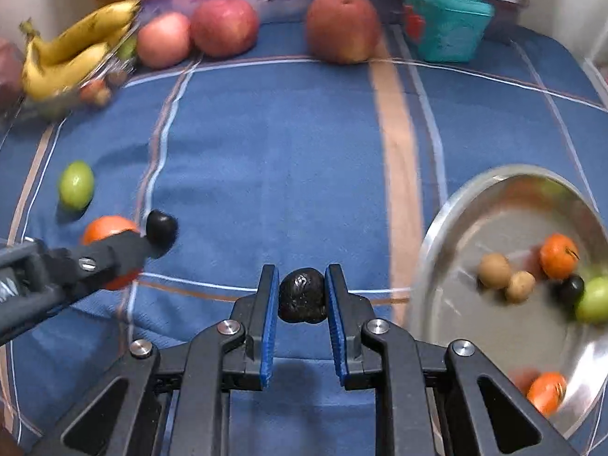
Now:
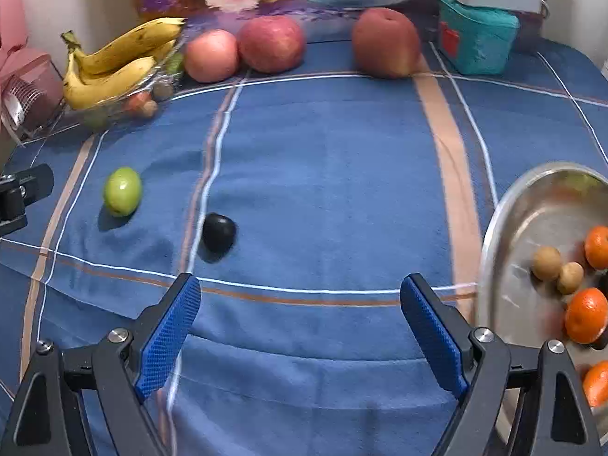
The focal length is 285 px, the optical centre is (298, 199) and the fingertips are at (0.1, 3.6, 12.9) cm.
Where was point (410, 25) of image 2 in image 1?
[369, 8]
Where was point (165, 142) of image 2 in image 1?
[116, 133]
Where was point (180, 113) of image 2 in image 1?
[132, 101]
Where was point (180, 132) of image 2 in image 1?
[130, 122]
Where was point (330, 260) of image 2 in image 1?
[267, 258]
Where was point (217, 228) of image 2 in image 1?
[158, 226]
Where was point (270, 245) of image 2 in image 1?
[210, 241]
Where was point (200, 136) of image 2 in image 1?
[148, 128]
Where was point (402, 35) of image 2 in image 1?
[358, 20]
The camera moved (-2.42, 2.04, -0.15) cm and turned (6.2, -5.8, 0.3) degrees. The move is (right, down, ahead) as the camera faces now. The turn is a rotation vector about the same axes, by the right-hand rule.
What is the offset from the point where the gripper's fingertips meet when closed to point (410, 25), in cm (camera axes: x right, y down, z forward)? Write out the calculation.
In image 1: (369, 8)
Lens distortion: too large to triangulate
Estimated depth: about 23.3 cm
Right of the camera: about 11.3 cm
Down from the camera: about -17.6 cm
Offset = (right, down, depth) - fingertips = (11.3, -17.6, 23.3) - (0.1, 3.6, 12.9) = (11.2, -21.2, 10.4) cm
Would the fingertips close on that exact spot? no
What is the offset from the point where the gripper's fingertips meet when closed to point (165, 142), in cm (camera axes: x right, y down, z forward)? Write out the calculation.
In image 1: (116, 133)
Lens distortion: too large to triangulate
Estimated depth: about 27.8 cm
Right of the camera: about -14.2 cm
Down from the camera: about -6.1 cm
Offset = (right, down, depth) - fingertips = (-14.2, -6.1, 27.8) - (0.1, 3.6, 12.9) = (-14.3, -9.7, 14.9) cm
Would the fingertips close on that exact spot? no
